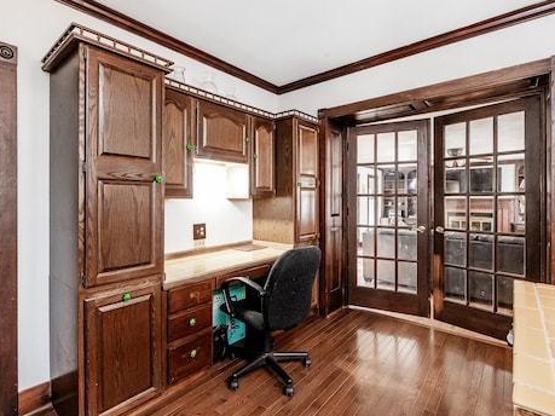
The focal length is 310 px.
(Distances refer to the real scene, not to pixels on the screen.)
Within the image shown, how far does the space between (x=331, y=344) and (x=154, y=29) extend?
3.04 meters

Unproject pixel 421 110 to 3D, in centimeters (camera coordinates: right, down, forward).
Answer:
(141, -97, 320)

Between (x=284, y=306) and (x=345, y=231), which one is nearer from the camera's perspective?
(x=284, y=306)

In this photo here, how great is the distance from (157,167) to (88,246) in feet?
1.96

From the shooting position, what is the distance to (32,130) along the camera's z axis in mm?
1802

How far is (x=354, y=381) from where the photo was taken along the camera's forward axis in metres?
2.30

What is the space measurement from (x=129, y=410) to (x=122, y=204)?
47.1 inches

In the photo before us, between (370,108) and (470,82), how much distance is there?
821 millimetres

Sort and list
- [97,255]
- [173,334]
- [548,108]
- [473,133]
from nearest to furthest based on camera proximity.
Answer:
[97,255] → [173,334] → [548,108] → [473,133]

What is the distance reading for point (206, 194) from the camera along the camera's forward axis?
295 cm

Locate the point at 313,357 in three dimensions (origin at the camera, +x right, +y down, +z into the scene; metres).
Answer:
(0.28, 1.20, 2.59)

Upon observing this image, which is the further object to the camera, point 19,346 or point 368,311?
point 368,311

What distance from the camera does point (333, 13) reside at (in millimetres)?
2335

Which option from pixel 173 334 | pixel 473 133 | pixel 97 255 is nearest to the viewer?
pixel 97 255

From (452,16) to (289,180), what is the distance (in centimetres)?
182

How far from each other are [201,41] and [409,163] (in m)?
2.39

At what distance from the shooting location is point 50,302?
190 cm

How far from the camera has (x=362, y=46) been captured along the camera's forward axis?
2854 mm

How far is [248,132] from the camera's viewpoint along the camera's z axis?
287 centimetres

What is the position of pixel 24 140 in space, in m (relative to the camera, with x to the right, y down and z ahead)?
(-1.54, -0.41, 1.77)

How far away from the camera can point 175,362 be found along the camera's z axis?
204 centimetres

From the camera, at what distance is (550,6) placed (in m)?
2.30

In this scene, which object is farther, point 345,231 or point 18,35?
point 345,231
